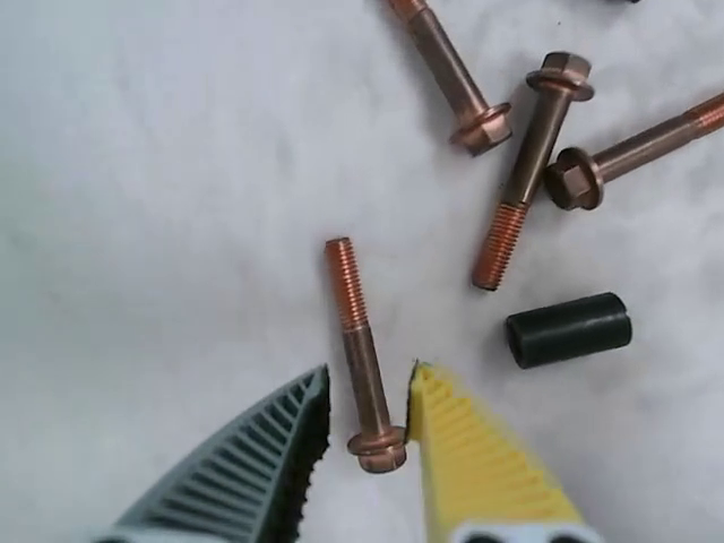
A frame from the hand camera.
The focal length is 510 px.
**Question:** What is the distance between the camera and the surface at 187,103?
A. 11.2 centimetres
B. 24.5 centimetres
C. 36.3 centimetres
D. 16.6 centimetres
**Answer:** D

**Question:** How long would a straight line from the surface at 617,442 to the surface at 218,275 be?
A. 7.9 centimetres
B. 15.0 centimetres
**Answer:** B

**Question:** What's the camera's distance to the copper hex-flange bolt located at 356,328?
A. 8.1 centimetres
B. 11.6 centimetres
C. 16.8 centimetres
**Answer:** C

**Question:** How far into the scene is the surface at 617,442, counting from the camera?
A. 27.2 centimetres
B. 18.0 centimetres
**Answer:** B

**Question:** What's the distance from my viewpoint to the surface at 218,275?
A. 17.2 centimetres
B. 31.9 centimetres
C. 59.2 centimetres
**Answer:** A

**Question:** From where this photo was taken, how far away is the surface at 66,149?
A. 16.8 centimetres
B. 10.9 centimetres
**Answer:** A

**Question:** Find the distance between the surface at 427,188 and the camera.
A. 10.5 centimetres
B. 16.8 centimetres
C. 6.6 centimetres
**Answer:** B

**Question:** I'm wondering how far the copper hex-flange bolt located at 356,328 is from the surface at 531,108.
A. 9.1 centimetres
B. 15.9 centimetres
**Answer:** A

